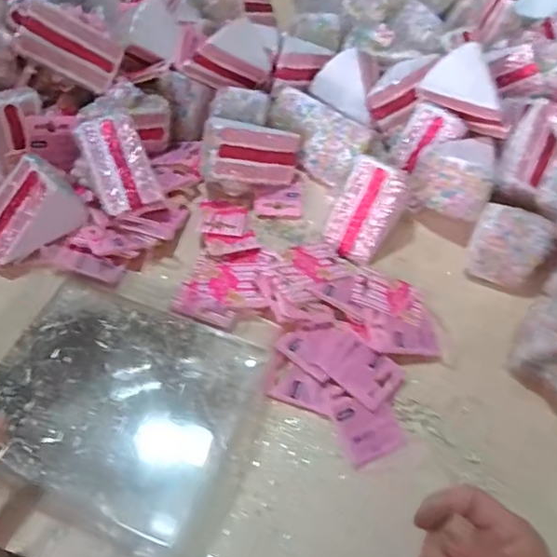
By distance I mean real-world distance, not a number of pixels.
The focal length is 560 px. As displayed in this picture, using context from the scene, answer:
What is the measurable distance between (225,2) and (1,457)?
0.54 m

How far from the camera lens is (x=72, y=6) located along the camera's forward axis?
0.65 m

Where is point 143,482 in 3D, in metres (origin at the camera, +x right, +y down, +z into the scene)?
(-0.098, 0.148, 0.405)

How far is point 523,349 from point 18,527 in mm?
390

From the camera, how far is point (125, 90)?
1.761 ft

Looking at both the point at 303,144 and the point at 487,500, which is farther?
the point at 303,144

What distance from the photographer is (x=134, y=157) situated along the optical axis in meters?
0.52

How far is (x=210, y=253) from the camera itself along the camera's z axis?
508 mm

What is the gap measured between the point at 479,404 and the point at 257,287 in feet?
0.67

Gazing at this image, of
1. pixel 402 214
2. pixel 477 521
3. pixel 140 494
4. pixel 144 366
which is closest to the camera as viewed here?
pixel 477 521

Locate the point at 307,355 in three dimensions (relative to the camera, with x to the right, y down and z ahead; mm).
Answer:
(23, 61, 447)

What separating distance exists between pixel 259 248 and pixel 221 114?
15.5 cm

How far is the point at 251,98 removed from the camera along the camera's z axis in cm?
56.7

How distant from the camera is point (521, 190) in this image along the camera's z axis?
1.611 ft

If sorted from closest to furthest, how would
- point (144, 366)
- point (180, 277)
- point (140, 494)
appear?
point (140, 494) < point (144, 366) < point (180, 277)

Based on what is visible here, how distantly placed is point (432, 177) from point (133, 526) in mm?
377

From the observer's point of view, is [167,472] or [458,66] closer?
[167,472]

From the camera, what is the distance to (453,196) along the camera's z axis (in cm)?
50.7

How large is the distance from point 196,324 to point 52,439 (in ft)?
0.46

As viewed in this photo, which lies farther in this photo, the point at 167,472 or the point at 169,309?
the point at 169,309

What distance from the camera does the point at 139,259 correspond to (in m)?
0.51

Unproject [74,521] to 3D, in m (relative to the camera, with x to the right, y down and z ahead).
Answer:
(-0.143, 0.170, 0.390)

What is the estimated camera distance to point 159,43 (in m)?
0.60
